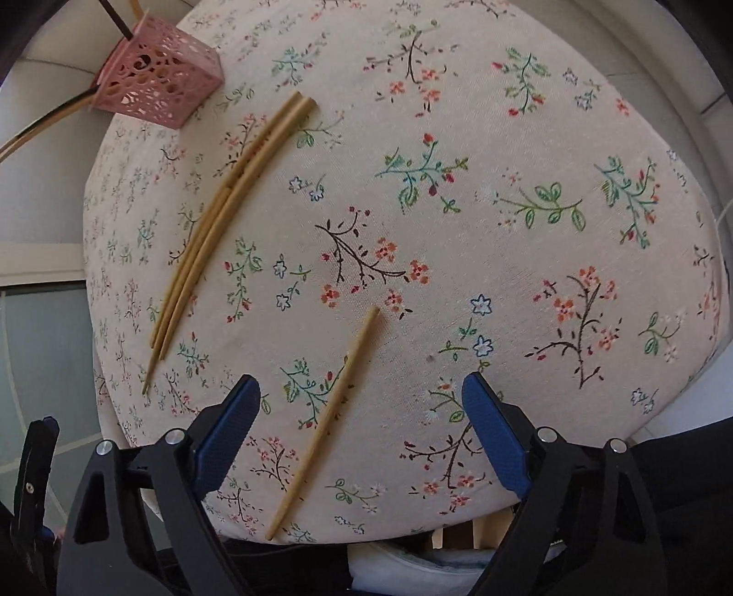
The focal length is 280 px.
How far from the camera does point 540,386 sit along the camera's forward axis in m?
0.110

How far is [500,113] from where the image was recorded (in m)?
0.104

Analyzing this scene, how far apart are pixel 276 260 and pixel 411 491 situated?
15.6 cm

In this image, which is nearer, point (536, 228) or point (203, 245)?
point (536, 228)

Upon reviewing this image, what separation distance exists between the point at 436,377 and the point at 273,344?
93 mm

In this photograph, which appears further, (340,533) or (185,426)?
(185,426)

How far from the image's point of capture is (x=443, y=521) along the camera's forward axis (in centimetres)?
13.1

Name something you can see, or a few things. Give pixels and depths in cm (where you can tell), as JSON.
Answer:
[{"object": "single wooden chopstick", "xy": [328, 417], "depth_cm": 15.0}, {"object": "pink perforated holder", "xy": [155, 87]}]

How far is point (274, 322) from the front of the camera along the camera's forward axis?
0.158 metres

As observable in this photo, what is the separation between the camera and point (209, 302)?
17.7 cm

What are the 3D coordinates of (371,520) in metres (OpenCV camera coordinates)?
(0.006, 0.145, 0.149)

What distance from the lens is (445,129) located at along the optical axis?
0.378 feet

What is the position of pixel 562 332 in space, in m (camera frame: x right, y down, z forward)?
(0.092, 0.013, 0.105)

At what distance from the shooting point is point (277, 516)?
177mm

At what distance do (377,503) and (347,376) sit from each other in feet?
0.294

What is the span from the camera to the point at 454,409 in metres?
0.126

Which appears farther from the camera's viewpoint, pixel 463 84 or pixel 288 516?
pixel 288 516

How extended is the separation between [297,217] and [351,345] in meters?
0.074
